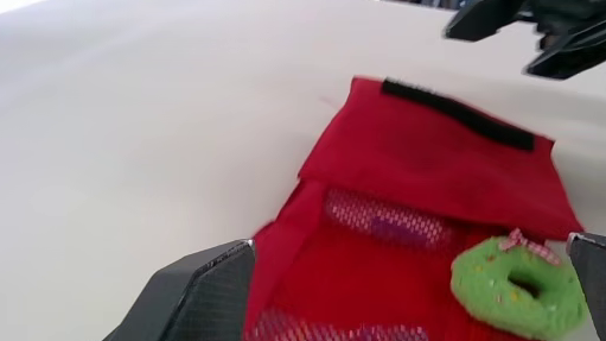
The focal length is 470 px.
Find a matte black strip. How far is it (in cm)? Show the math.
Pixel: (467, 117)
Edges: (384, 82), (533, 145)
Size in the image = sqrt((533 - 384)^2 + (145 - 82)^2) = 162 px
Real size ≈ 11.9 cm
Depth = focal length * real size / size in the image = 470 * 11.9 / 162 = 34.5 cm
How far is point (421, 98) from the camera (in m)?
0.34
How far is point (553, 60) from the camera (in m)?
0.28
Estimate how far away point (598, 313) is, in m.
0.09
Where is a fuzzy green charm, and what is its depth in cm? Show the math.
Pixel: (509, 280)
Edges: (463, 253), (577, 324)
Size in the image = sqrt((577 - 463)^2 + (324 - 253)^2) = 134 px
Real size ≈ 6.8 cm
Depth = focal length * real size / size in the image = 470 * 6.8 / 134 = 23.9 cm
